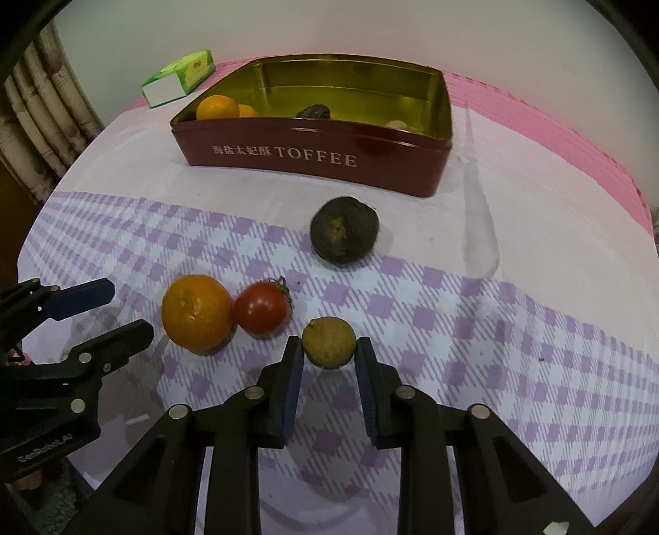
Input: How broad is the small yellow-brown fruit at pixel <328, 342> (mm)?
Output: Around 25 mm, I'd say.
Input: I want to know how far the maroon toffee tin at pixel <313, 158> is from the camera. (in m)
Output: Somewhere near 0.167 m.
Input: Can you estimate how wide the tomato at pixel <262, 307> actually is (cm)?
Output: Best guess: 3.1 cm.
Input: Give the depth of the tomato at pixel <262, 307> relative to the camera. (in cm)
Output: It's 11.9 cm away.
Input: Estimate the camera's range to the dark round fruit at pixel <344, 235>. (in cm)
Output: Roughly 13.3 cm from the viewpoint.
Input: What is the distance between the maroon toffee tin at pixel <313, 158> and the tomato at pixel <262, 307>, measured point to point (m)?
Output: Looks like 0.113 m.
